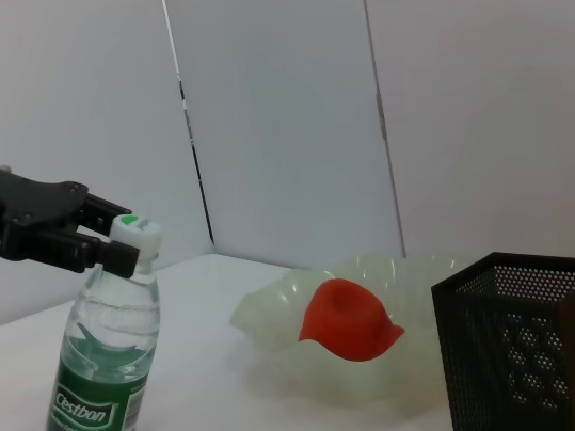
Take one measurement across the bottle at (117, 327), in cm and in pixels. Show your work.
Physical span ≈ 5.7 cm
Opposite edges: (68, 318), (157, 335)
Apparent span = √((157 - 68)² + (335 - 318)²) = 91 px
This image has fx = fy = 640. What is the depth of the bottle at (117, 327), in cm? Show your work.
Distance from the camera = focal length · physical span / apparent span = 640 · 5.7 / 91 = 40.1 cm
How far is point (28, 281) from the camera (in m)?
0.85
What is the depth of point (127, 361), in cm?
40.7
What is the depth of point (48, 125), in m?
0.85
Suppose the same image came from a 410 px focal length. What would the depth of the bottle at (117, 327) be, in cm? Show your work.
Distance from the camera = focal length · physical span / apparent span = 410 · 5.7 / 91 = 25.7 cm
